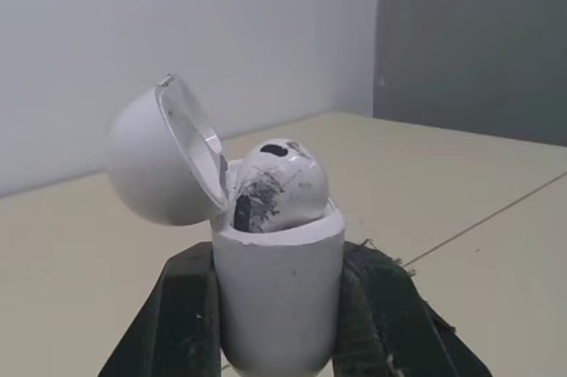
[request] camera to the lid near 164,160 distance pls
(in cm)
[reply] 6.9
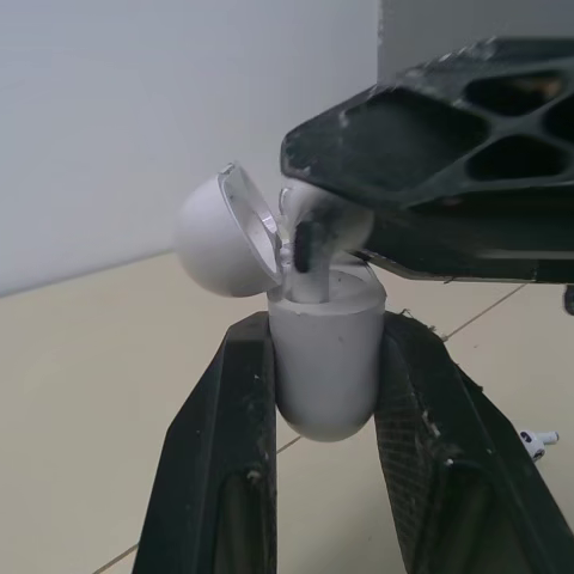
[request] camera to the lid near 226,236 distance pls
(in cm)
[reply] 7.1
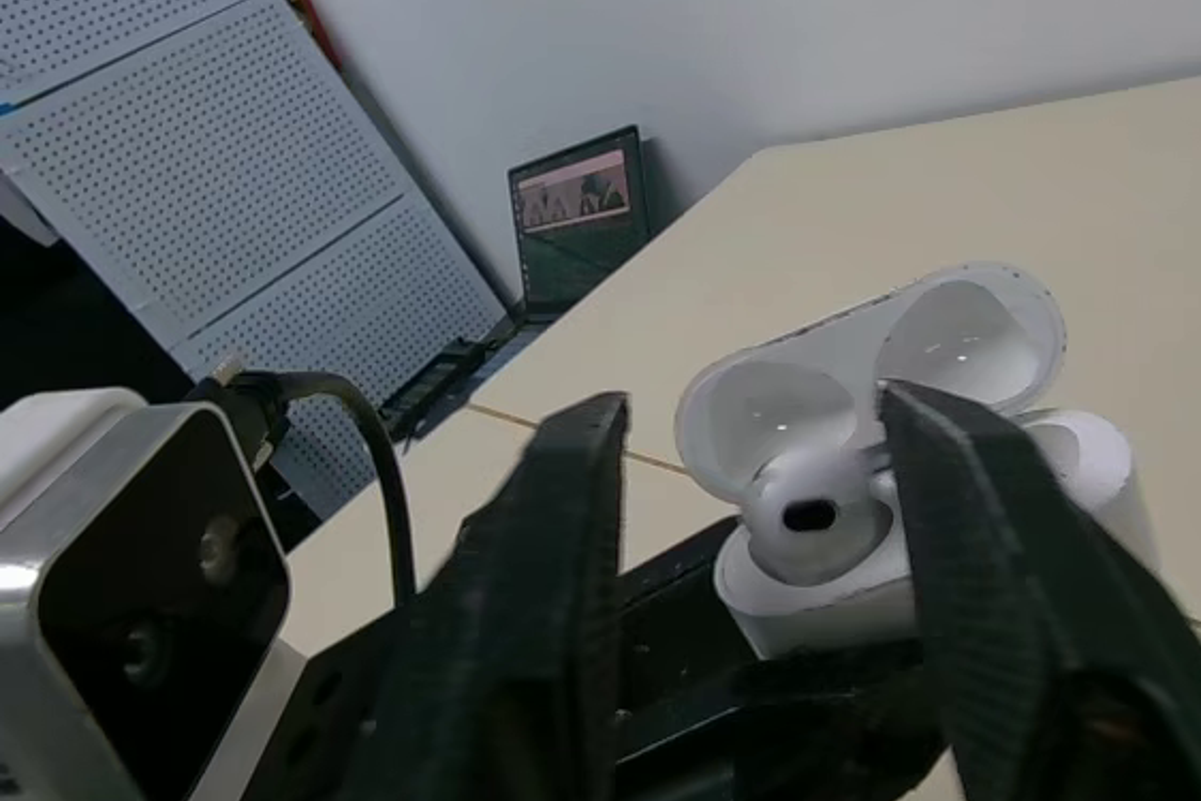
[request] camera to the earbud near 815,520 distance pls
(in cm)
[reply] 9.8
